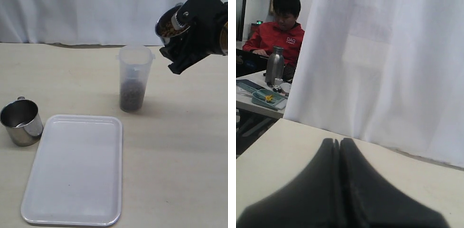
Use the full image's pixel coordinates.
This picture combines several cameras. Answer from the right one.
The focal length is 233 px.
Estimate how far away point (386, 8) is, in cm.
56.4
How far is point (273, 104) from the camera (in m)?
0.769
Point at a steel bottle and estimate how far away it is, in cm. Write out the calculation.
Pixel: (276, 64)
Edges: (272, 87), (278, 46)
Apparent size = √((278 − 272)² + (87 − 46)²) = 41 px
True size ≈ 17.7 cm
Distance = focal length × true size ÷ apparent size = 233 × 17.7 ÷ 41 = 100.6 cm
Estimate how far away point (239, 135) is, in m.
0.962
